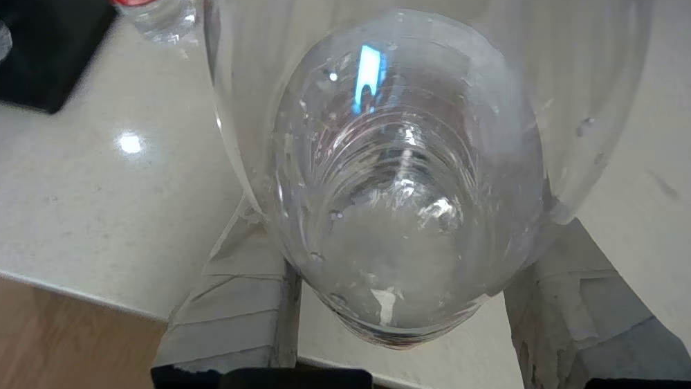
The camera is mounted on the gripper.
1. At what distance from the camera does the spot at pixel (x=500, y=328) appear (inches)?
12.4 inches
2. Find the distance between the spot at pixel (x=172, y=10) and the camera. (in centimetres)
41.9 centimetres
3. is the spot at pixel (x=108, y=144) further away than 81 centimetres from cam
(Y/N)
N
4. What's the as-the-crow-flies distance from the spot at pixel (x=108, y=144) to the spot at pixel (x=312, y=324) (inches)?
9.6 inches
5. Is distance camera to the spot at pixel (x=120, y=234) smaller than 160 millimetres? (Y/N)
N
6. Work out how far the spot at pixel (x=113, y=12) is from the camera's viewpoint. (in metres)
0.456 metres
